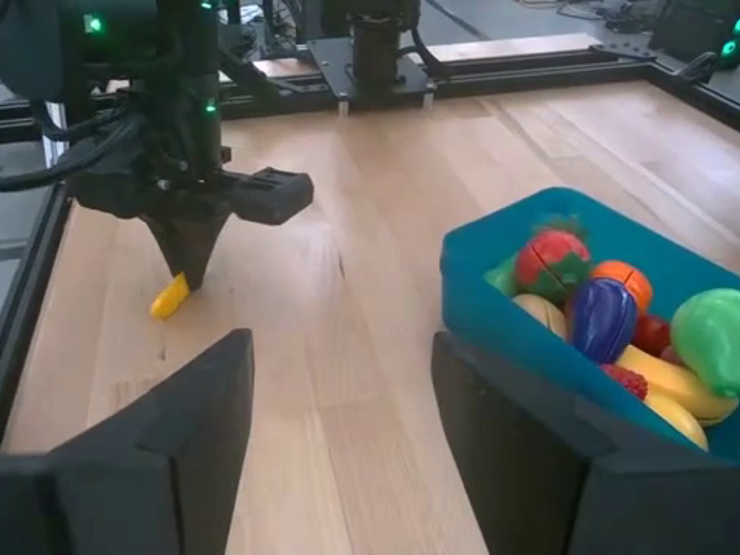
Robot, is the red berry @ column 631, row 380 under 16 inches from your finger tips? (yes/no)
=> yes
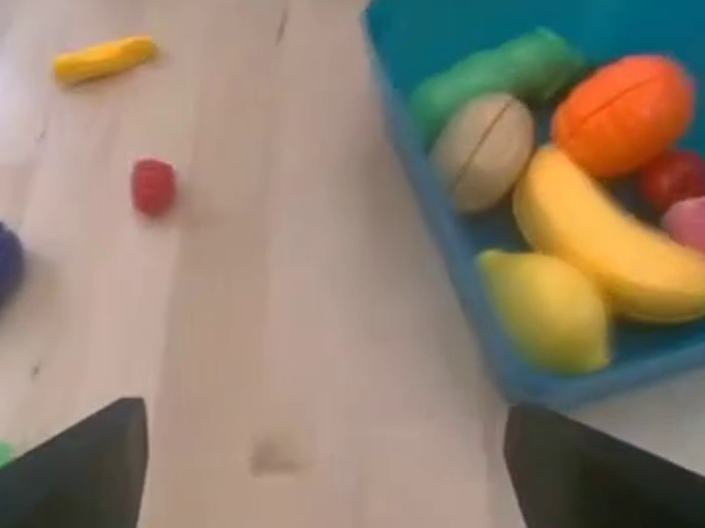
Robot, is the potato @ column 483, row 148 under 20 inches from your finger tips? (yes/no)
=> yes
